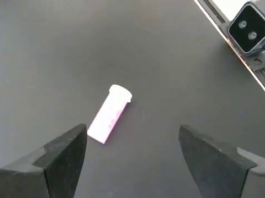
Prompt: Range to the bottle at pixel (111, 113)? Tell me briefly.
Response: Maybe 7.6 inches.

Prompt: What left-right shift would put the TCP in line with the bottle at pixel (111, 113)? Tell me briefly.
Response: Probably 0.7 inches to the left.

